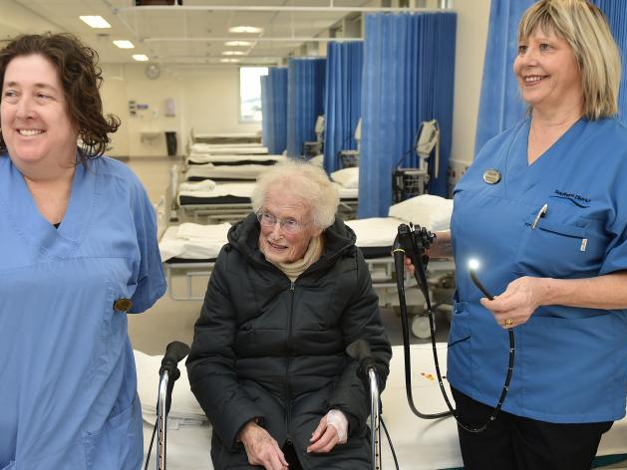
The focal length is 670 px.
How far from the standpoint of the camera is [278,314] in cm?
191

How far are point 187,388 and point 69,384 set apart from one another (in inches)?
36.7

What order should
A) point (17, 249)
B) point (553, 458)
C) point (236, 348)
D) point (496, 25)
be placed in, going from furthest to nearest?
1. point (496, 25)
2. point (236, 348)
3. point (553, 458)
4. point (17, 249)

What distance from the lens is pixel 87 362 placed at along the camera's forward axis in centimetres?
130

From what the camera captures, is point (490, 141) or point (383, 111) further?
point (383, 111)

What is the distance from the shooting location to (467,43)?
5.70 metres

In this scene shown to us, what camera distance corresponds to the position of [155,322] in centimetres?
465

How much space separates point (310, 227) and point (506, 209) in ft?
2.25

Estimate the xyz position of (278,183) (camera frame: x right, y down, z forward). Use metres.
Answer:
(-0.11, -0.16, 2.03)

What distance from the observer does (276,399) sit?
1905 millimetres

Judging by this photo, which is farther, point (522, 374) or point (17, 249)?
point (522, 374)

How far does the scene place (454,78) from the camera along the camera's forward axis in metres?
6.00

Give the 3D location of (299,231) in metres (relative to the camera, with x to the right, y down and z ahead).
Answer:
(-0.04, -0.01, 1.97)

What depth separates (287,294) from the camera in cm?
193

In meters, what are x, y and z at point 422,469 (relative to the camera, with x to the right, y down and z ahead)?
(0.32, 0.70, 2.01)

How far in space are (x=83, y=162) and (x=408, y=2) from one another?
7037 mm

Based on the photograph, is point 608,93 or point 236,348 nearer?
point 608,93

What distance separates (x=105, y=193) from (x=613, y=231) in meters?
1.03

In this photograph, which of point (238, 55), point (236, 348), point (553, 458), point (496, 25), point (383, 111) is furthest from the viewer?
point (238, 55)

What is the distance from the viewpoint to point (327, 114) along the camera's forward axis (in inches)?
344

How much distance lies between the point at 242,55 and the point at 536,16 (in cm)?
1293

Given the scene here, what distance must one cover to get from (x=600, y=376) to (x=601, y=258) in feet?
0.86

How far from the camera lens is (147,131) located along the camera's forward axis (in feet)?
56.6
